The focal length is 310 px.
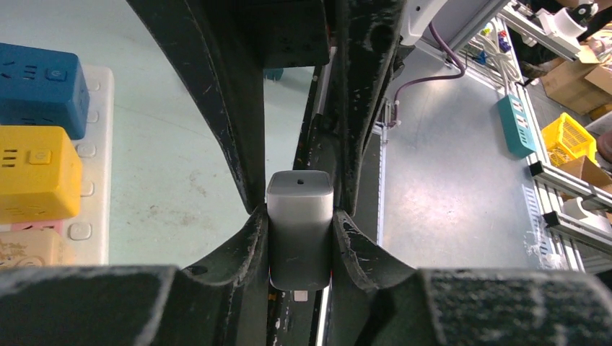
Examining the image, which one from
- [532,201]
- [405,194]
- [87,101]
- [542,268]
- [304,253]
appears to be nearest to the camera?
[304,253]

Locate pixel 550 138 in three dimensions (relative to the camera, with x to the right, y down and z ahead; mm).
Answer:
(1877, -272, 2383)

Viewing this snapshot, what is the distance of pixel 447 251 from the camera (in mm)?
478

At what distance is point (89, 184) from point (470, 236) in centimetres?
53.4

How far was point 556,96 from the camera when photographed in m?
3.109

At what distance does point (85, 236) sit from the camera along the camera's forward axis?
10.82 inches

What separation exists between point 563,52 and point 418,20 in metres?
1.106

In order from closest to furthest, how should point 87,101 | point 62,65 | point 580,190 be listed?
point 62,65
point 87,101
point 580,190

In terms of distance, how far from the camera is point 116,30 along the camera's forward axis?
42.0 centimetres

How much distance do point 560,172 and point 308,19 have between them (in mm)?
790

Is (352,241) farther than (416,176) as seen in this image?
No

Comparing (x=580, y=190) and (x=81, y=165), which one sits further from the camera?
(x=580, y=190)

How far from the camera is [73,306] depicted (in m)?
0.032

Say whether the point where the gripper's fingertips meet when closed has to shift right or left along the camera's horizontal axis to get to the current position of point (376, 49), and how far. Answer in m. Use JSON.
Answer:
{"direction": "right", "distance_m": 0.024}

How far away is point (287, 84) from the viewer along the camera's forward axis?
50.7cm

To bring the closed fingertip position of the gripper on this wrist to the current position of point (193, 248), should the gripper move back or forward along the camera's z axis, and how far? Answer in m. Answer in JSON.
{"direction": "forward", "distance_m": 0.187}

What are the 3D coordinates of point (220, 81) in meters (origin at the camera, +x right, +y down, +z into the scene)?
(-0.032, -0.033, 0.111)

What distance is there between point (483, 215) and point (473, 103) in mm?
298

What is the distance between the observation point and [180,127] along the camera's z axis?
394mm

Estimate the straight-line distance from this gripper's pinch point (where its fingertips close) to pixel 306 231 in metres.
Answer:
0.028

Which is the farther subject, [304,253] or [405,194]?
[405,194]

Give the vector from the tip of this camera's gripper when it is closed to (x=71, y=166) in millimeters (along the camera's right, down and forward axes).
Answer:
(-203, -24, 117)

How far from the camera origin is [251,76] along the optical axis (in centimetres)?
14.1

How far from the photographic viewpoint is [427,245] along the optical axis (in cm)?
46.8

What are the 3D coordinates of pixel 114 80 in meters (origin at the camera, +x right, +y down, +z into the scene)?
(-0.244, -0.118, 0.386)

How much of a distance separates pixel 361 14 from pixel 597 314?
8.8 centimetres

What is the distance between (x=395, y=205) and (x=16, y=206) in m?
0.433
